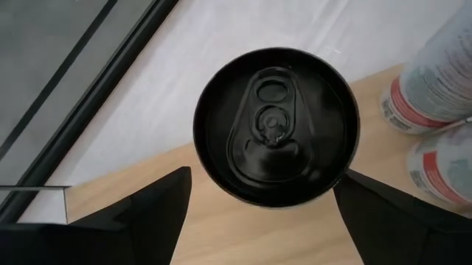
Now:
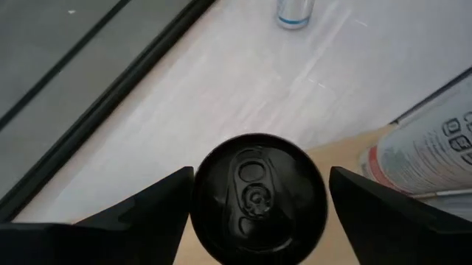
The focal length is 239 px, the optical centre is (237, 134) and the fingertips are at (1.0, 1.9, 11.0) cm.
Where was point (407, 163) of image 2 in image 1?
[437, 81]
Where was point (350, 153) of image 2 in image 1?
[371, 94]
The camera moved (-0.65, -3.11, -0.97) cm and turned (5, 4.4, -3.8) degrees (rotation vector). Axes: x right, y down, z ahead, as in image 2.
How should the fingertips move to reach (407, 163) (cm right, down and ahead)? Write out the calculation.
In image 1: (437, 81)
Lens distortion: small
Corrected for the turn = (437, 81) rotated by (-5, -4.4, 3.8) degrees = (408, 117)
Shift in y = 117 − 163 = -46 px
Pixels from centre = 117 − 134 = -17 px
Depth = (focal length × move down − pixels from centre × move ahead) / shift = (239 × (-3.11) − (-17) × (-0.97)) / (-46) = (-743.29 − 16.49) / (-46) = -759.78 / (-46) = 16.5 cm
Right of the camera = (x − centre x) × depth / focal length = (407 − 237) × 16.5 / 239 = 11.7 cm
Down from the camera = (y − centre y) × depth / focal length = (163 − 134) × 16.5 / 239 = 2.0 cm
From the fingertips = (right, down, depth) − fingertips = (11.7, 2.0, 16.5) − (1.0, 1.9, 11.0) = (10.7, 0.1, 5.5) cm
Between the fingers? no
